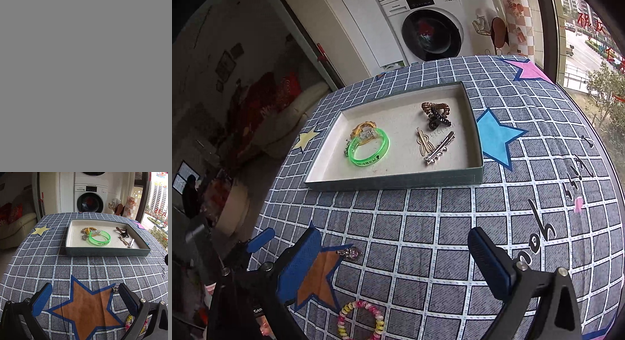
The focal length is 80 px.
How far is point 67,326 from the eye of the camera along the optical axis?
0.101 meters

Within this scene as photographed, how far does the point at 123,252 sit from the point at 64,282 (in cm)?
18.3

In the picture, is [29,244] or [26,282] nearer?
[26,282]

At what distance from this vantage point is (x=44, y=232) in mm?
325

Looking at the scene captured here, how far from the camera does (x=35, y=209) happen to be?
3.274 ft

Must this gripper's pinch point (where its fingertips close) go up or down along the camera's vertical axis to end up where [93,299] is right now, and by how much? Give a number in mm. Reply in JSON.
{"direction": "down", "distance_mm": 46}

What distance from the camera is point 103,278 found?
0.584 feet

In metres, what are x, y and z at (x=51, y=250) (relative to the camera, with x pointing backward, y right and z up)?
(-0.241, -0.106, 0.020)

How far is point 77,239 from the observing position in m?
0.278

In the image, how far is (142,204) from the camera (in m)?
0.810

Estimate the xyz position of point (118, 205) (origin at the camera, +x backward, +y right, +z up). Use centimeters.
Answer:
(-106.3, 56.7, 85.7)

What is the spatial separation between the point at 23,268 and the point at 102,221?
1.223 feet

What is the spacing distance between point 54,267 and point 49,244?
0.354 ft

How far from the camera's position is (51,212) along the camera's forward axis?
3.376 ft

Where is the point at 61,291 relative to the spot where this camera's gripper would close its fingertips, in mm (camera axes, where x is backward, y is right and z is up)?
(-25, -50, -32)

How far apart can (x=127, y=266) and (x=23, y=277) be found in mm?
292

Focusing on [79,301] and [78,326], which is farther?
[79,301]

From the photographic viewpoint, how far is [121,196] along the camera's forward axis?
1089mm

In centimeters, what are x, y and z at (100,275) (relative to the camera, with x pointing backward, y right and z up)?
(-18.4, 3.9, -4.6)

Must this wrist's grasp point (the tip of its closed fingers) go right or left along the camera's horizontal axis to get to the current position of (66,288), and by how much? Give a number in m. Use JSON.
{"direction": "left", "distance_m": 0.040}

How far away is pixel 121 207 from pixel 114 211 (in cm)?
18.2

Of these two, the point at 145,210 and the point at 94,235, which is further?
the point at 145,210

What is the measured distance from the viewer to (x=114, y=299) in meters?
0.142

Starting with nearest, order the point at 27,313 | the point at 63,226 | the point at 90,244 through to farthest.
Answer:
the point at 27,313
the point at 90,244
the point at 63,226

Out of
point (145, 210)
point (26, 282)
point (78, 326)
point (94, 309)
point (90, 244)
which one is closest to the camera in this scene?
point (78, 326)

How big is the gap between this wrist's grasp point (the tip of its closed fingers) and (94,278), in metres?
0.054
